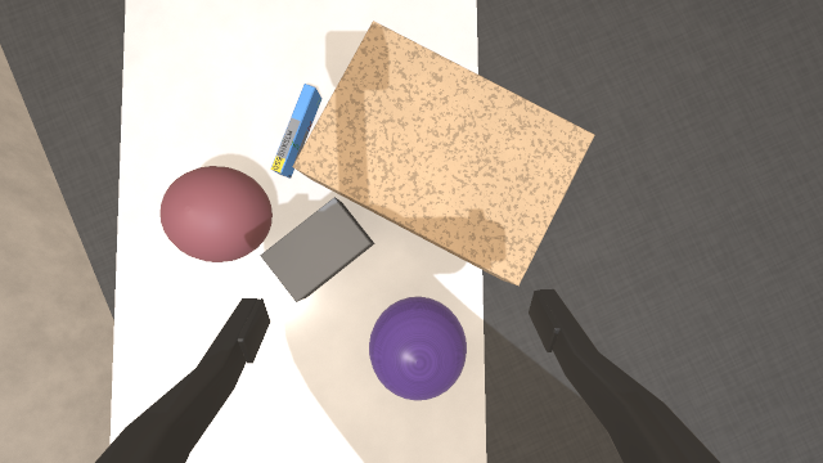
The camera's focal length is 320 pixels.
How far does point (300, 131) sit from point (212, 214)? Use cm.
9
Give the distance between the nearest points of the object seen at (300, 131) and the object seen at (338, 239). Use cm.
4
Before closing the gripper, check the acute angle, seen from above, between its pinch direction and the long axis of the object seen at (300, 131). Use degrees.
68
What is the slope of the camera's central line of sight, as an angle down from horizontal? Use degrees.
87
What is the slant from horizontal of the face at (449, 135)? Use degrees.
0
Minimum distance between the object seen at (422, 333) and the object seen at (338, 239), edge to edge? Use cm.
4
